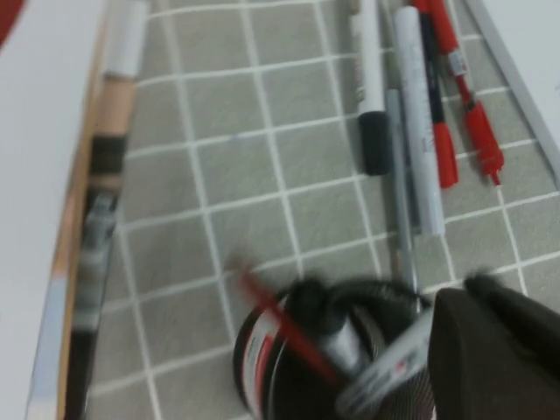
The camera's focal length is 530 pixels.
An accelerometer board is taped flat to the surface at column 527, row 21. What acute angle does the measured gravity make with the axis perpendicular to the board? around 2°
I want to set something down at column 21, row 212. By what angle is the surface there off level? around 3°
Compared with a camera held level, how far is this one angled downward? around 74°
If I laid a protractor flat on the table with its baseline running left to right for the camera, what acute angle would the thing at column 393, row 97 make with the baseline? around 85°
